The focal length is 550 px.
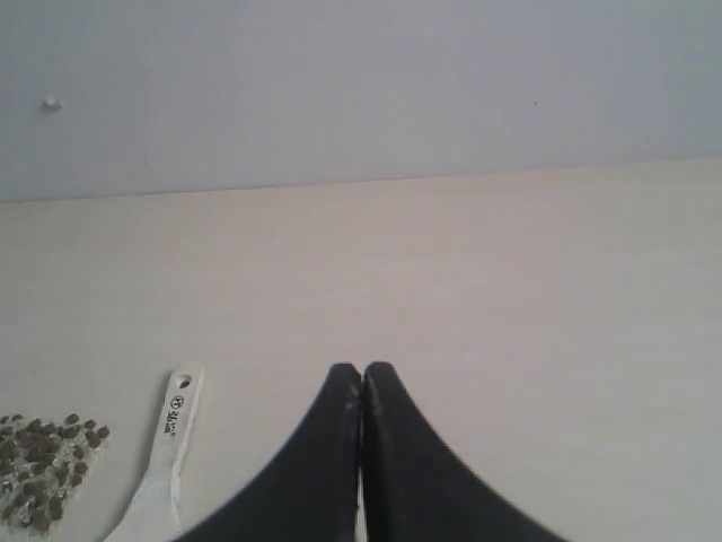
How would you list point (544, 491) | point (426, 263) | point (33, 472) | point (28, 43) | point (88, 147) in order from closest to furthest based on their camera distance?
point (544, 491)
point (33, 472)
point (426, 263)
point (28, 43)
point (88, 147)

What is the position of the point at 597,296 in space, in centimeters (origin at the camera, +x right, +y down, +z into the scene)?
(20.4, 4.1, 47.8)

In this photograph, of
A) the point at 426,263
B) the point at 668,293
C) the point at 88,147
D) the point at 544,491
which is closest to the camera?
the point at 544,491

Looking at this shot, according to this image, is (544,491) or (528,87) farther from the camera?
(528,87)

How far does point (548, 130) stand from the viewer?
0.608m

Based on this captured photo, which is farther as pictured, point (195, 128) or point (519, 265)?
point (195, 128)

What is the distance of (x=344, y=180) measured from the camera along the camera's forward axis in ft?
2.210

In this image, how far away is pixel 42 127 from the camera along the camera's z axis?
669 millimetres

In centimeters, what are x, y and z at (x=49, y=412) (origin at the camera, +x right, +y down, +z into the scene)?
(-24.5, 12.9, 44.4)

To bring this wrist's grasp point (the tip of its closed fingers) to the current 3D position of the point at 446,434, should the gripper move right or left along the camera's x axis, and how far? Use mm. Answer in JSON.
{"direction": "right", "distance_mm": 61}

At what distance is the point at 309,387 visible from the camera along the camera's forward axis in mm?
434

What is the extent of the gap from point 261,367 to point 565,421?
234 mm

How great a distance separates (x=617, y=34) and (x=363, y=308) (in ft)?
1.175

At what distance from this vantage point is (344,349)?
0.461m

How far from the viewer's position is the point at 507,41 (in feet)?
1.807

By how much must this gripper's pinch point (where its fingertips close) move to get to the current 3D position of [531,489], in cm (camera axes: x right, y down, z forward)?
(10.9, 11.9, 23.1)

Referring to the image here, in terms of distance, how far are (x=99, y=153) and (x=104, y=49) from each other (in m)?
0.136

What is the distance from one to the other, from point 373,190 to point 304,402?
30.0 cm

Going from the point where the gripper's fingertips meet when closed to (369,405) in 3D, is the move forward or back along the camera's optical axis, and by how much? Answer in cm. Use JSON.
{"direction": "back", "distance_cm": 2.2}

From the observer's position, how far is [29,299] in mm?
560

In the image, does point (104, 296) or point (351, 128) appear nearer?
point (104, 296)

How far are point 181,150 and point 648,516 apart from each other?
0.582 meters

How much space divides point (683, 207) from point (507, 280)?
0.691 feet

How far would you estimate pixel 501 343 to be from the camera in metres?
0.448

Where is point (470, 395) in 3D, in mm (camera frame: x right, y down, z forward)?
(82, 108, 411)

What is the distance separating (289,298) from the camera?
51.9 cm

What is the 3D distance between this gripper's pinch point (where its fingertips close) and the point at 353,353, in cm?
34.0
